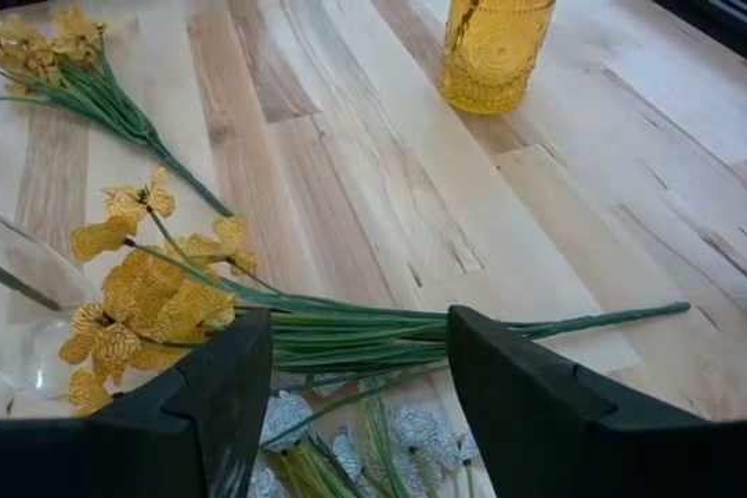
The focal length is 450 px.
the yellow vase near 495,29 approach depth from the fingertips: 22.2 centimeters
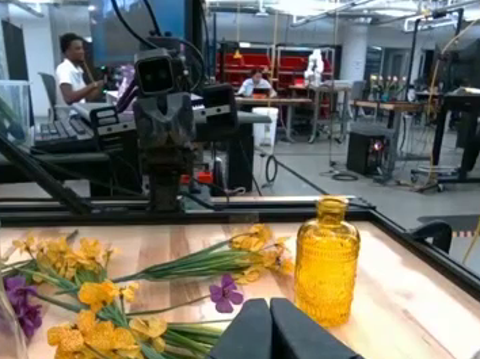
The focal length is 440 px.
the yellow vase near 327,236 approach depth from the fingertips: 32.5 centimeters
